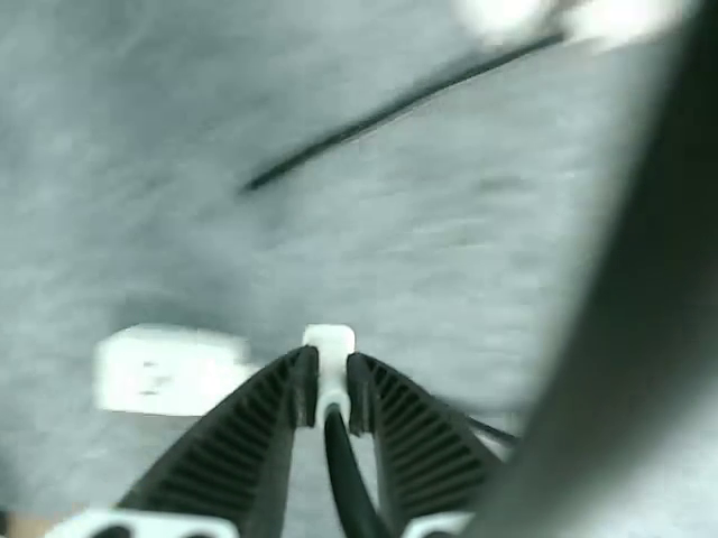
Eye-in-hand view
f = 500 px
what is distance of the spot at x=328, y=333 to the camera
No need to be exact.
Its depth is about 14 centimeters.
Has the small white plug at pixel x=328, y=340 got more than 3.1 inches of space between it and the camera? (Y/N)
Y
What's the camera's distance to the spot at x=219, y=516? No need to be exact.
Close to 8 centimeters.
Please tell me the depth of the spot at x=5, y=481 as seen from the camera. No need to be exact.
Depth: 23 centimeters.
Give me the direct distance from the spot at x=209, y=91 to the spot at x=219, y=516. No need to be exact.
Best guess: 16 centimeters.
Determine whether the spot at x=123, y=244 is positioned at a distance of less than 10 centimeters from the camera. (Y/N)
N
